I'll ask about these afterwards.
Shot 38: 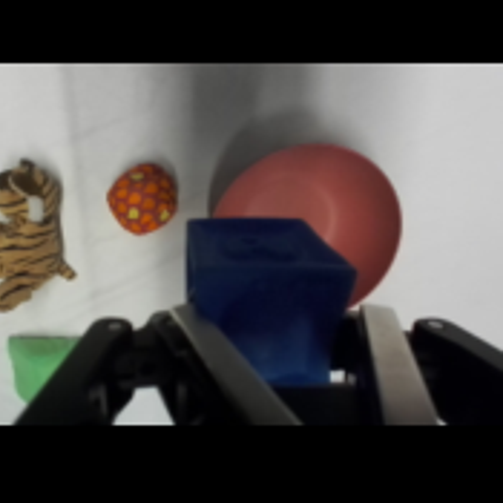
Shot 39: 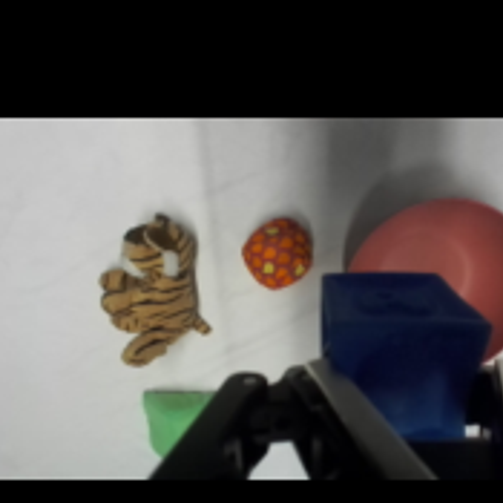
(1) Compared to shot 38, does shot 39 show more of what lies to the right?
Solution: no
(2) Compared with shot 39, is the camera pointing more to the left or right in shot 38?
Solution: right
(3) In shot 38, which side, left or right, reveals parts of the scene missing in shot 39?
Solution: right
